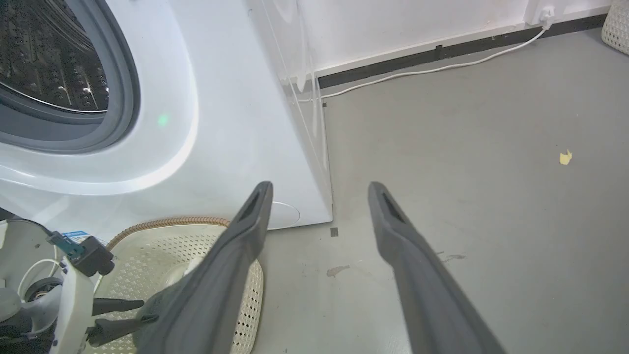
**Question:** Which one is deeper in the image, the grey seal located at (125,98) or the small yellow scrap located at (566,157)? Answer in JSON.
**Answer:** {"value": "small yellow scrap"}

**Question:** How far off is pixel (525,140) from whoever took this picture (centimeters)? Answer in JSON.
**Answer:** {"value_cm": 53}

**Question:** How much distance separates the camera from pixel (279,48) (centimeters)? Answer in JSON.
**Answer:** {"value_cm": 28}

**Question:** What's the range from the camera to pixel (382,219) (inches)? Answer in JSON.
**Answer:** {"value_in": 4}

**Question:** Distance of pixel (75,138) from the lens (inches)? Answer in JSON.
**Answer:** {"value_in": 13}

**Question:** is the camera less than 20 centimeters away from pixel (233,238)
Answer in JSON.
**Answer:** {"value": true}

